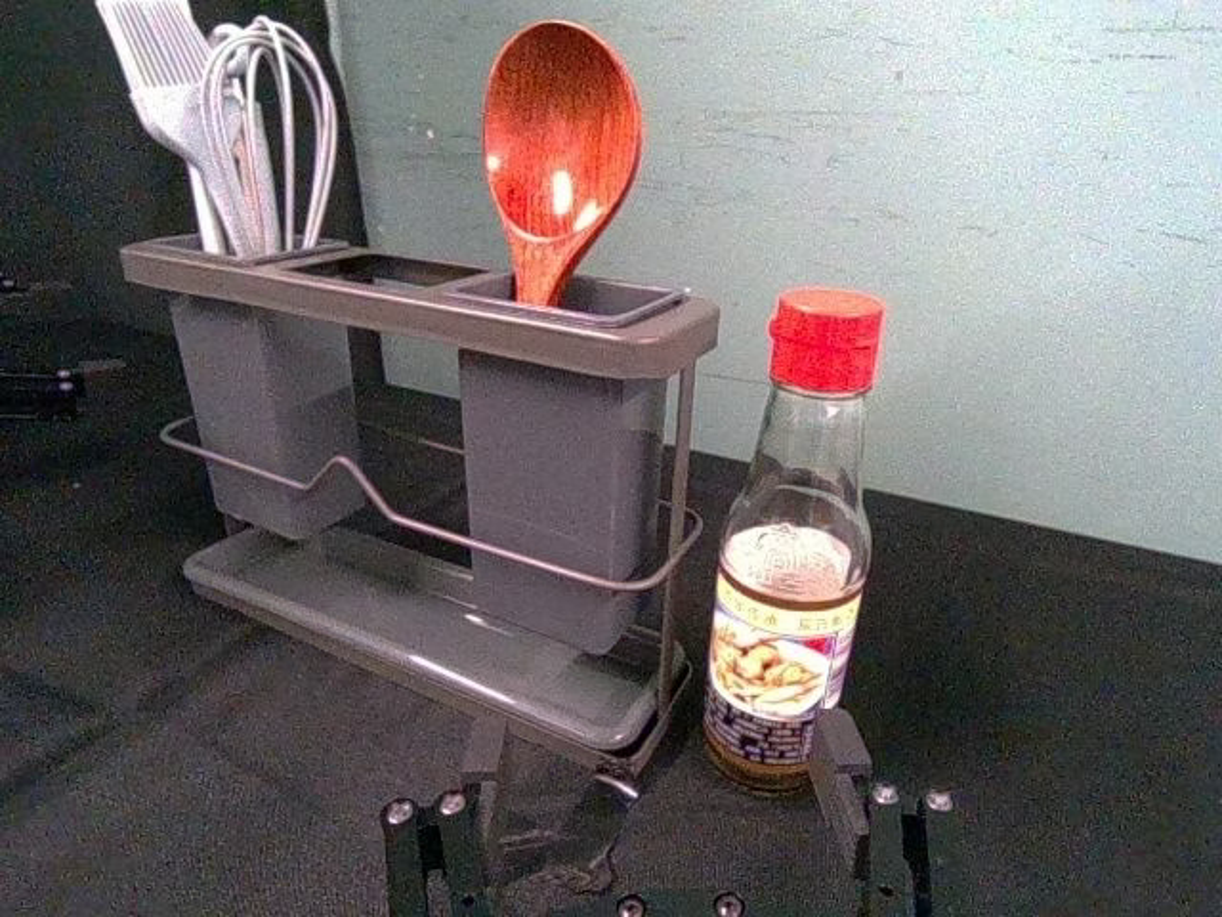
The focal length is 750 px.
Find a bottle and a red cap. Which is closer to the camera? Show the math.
Bottle: at (795, 543), depth ~ 22.1 cm
Red cap: at (825, 333), depth ~ 19.6 cm
Comparison: 19.6 < 22.1
Closer to the camera: red cap
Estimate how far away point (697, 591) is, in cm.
37.5
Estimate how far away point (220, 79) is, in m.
0.265
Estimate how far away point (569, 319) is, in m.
0.210
